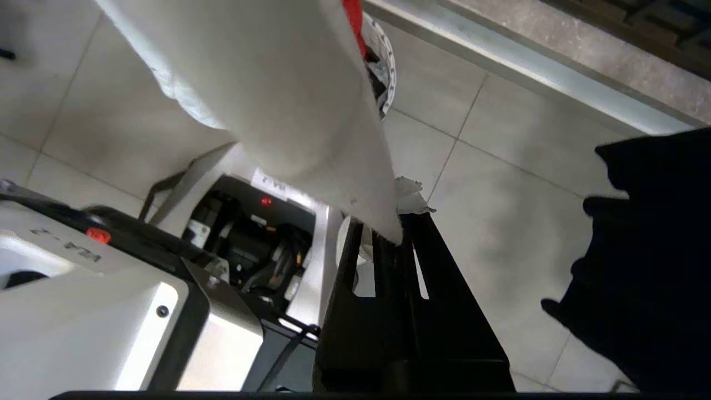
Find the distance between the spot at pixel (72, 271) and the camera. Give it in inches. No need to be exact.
11in.

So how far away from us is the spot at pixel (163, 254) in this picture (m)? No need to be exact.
0.36m.

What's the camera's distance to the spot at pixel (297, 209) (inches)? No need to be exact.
33in.

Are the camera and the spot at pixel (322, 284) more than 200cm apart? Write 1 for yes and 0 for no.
0

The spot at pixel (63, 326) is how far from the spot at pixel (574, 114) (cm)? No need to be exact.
110cm.

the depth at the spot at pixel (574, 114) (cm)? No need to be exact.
95cm.

